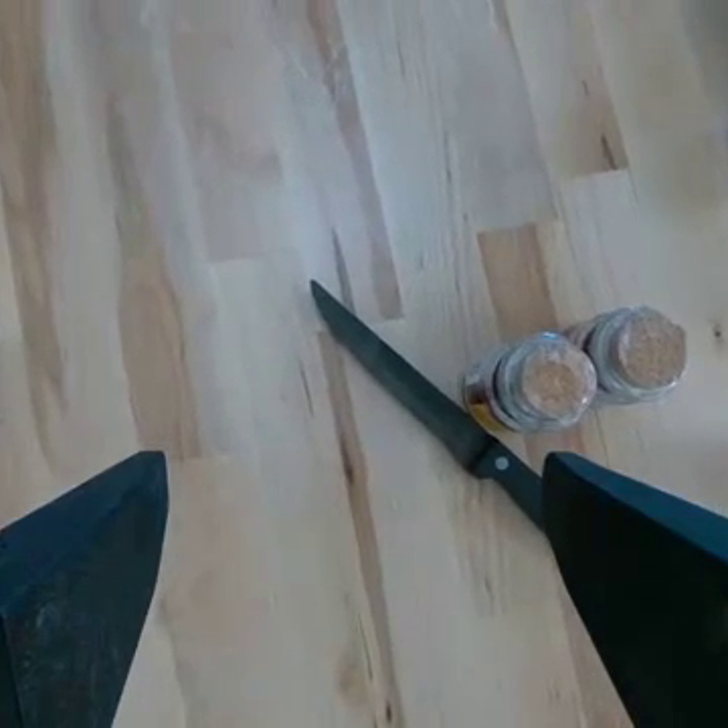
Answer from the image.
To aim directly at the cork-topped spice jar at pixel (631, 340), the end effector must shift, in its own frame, down.
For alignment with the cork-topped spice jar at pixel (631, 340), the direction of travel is right.
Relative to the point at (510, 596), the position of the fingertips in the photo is higher.
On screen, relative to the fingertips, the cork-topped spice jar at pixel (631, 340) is higher.
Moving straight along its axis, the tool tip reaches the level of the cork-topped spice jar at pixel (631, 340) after 14.8 centimetres.
